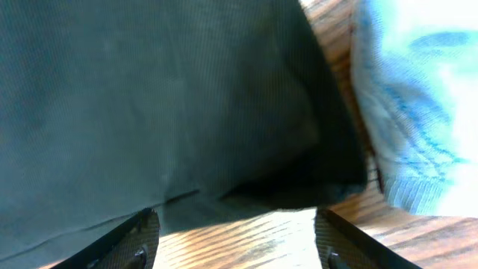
* **fingertips to the black cloth at (173, 111):** 0.05 metres
* **the blue cloth at (415, 53) left/right of gripper:** right
* **the blue cloth at (415, 53) depth:** 0.06 metres
* **the blue cloth at (415, 53) up/down offset (gripper frame):** up by 0.06 metres
